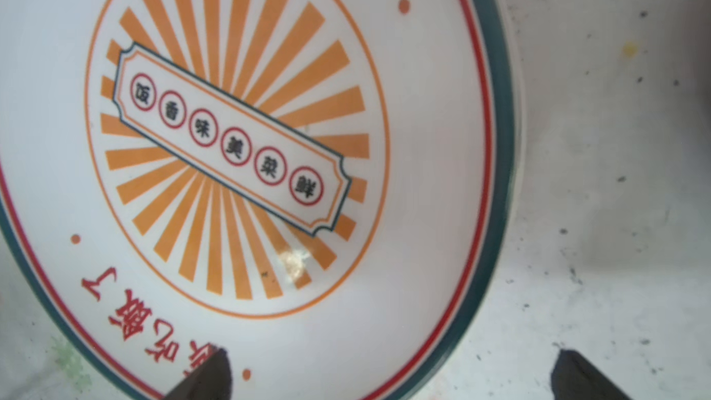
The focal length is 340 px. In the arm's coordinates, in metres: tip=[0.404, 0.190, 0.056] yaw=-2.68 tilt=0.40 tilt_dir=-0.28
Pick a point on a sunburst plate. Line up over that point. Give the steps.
Sunburst plate: at (230, 115)
Going straight down, the gripper lands at: (395, 354)
Offset right in the image ≈ -0.059 m
Offset up in the image ≈ 0.064 m
Image right, in the arm's axes = (cos(yaw), sin(yaw)) = (cos(-2.68), sin(-2.68)) = (-0.895, -0.445)
Image up, in the arm's axes = (-sin(yaw), cos(yaw)) = (0.445, -0.895)
Move = offset right · image right + offset up · image up = -0.059 · (-0.895, -0.445) + 0.064 · (0.445, -0.895) = (0.081, -0.031) m
New position = tip + move = (0.404, 0.190) + (0.081, -0.031) = (0.485, 0.159) m
Length of the move = √(0.081² + (-0.031)²) = 0.087 m
Already lined up (within 0.02 m)? 0.087 ≥ 0.02, so no
